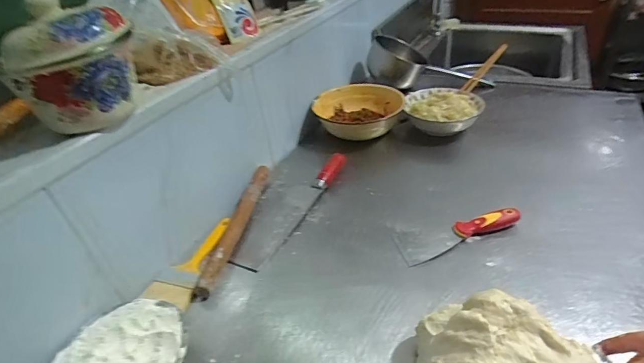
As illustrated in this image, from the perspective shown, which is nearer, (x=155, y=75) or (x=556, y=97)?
(x=155, y=75)

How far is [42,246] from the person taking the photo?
0.47 metres

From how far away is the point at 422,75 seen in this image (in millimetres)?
1045

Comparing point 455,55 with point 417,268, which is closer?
point 417,268

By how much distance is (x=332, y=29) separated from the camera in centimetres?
95.0

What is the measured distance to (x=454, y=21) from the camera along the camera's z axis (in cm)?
153.4

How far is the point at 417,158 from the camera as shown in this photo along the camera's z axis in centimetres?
80.5

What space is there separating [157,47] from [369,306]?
1.617 feet

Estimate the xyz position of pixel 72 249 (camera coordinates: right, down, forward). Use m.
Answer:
(-0.306, 0.084, 0.485)

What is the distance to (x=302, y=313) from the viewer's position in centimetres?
52.3

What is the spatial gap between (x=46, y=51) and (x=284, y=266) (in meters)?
0.39

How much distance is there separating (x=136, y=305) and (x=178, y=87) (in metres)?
0.31

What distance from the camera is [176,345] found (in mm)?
464

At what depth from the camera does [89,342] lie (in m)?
0.48

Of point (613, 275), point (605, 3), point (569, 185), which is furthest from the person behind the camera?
point (605, 3)

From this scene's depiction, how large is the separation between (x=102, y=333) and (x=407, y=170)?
0.57 m

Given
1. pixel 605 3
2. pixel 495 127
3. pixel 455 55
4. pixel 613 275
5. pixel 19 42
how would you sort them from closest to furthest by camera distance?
pixel 19 42
pixel 613 275
pixel 495 127
pixel 455 55
pixel 605 3

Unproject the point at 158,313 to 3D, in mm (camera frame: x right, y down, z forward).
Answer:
(-212, 171, 504)

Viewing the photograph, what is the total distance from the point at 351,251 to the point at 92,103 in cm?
39.8

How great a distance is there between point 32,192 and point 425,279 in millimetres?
495

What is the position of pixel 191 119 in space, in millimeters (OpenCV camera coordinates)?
(-204, -96, 618)

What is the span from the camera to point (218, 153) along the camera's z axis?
0.71 meters

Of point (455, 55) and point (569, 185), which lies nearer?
point (569, 185)
